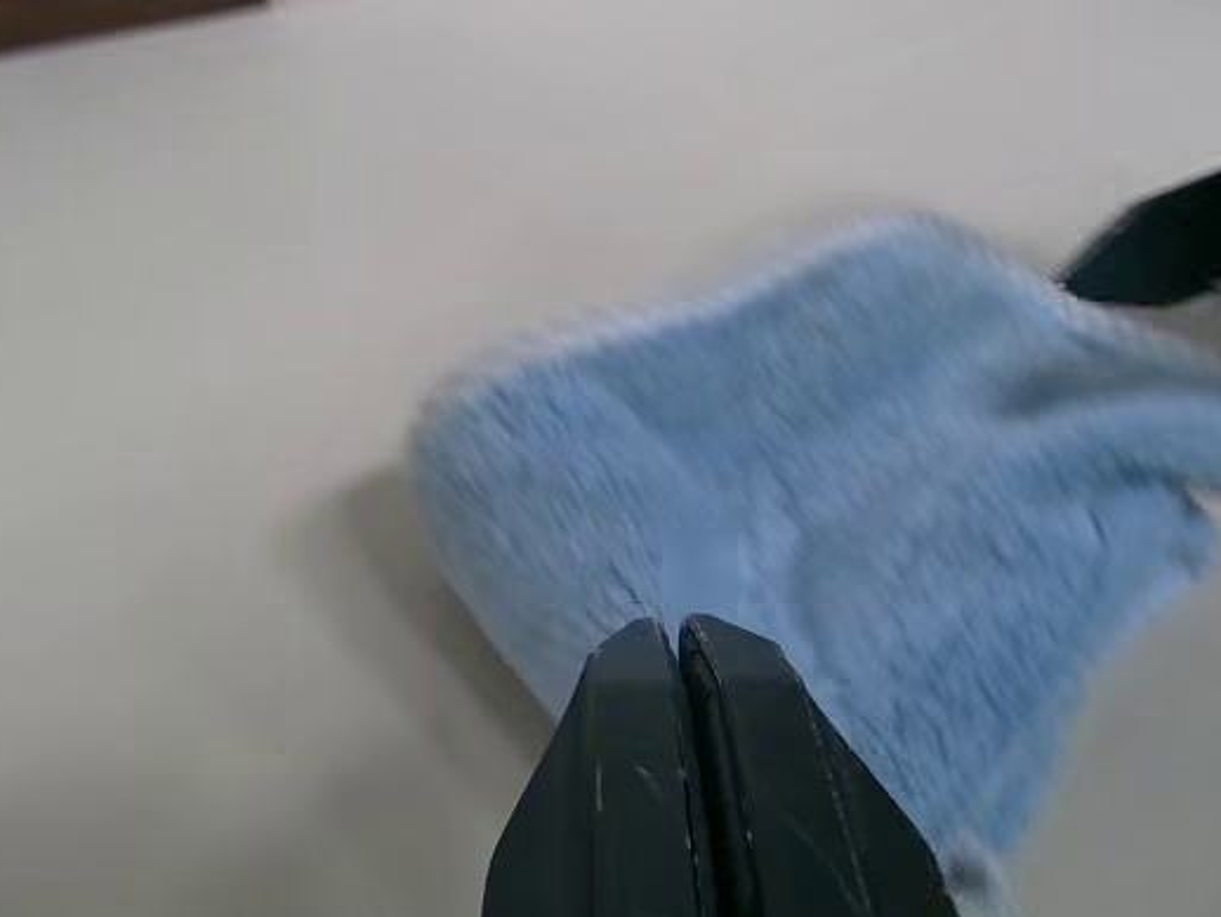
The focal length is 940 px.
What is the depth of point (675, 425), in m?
0.177
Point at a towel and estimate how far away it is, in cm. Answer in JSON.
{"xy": [882, 453], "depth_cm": 18.7}
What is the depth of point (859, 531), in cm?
17.2
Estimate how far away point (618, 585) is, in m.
0.145
